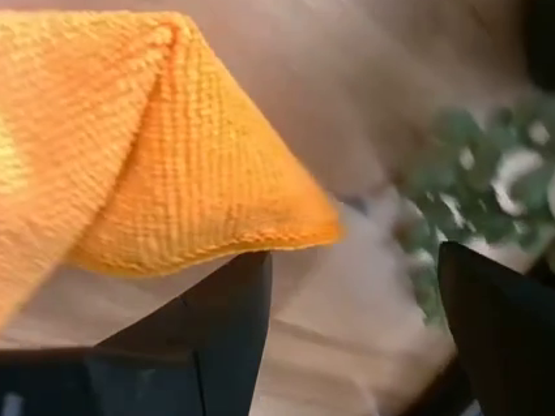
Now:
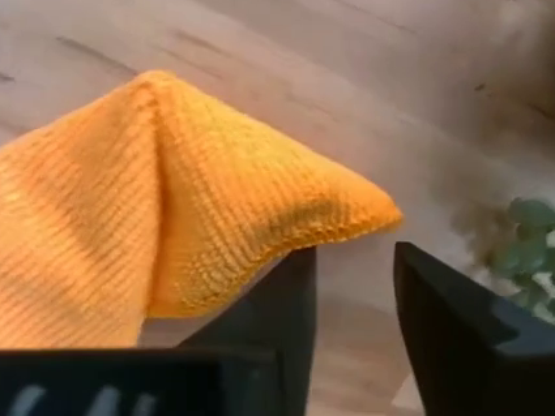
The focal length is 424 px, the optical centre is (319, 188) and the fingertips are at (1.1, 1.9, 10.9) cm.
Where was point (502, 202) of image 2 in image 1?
[423, 116]
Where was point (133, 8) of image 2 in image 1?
out of view
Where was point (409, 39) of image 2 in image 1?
out of view
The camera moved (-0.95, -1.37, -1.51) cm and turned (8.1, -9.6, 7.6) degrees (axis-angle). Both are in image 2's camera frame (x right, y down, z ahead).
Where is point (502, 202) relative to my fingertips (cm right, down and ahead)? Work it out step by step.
In image 1: (423, 116)
Lens distortion: small
Without the rotation = (423, 116) rotated by (-8.1, 9.6, -7.6) degrees = (493, 156)
Disparity in y = 156 - 202 = -46 px
Pixels from centre = 156 - 188 = -32 px
Depth = (focal length * move down - pixels from centre * move ahead) / disparity = (424 * (-1.37) - (-32) * (-1.51)) / (-46) = (-580.88 - 48.32) / (-46) = -629.2 / (-46) = 13.7 cm
Right of the camera = (x - centre x) * depth / focal length = (502 - 319) * 13.7 / 424 = 5.9 cm
Down from the camera = (y - centre y) * depth / focal length = (202 - 188) * 13.7 / 424 = 0.5 cm
Offset = (right, down, depth) - fingertips = (5.9, 0.5, 13.7) - (1.1, 1.9, 10.9) = (4.8, -1.4, 2.8) cm
Would the fingertips close on that exact spot? no
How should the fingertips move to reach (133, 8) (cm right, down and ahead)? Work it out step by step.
In image 1: out of view, so can't triangulate
Estimated depth: about 9.5 cm
Right of the camera = (x - centre x) * depth / focal length = (133 - 319) * 9.5 / 424 = -4.2 cm
Down from the camera = (y - centre y) * depth / focal length = (8 - 188) * 9.5 / 424 = -4.0 cm
Offset = (right, down, depth) - fingertips = (-4.2, -4.0, 9.5) - (1.1, 1.9, 10.9) = (-5.3, -5.9, -1.4) cm
Would the fingertips close on that exact spot? no
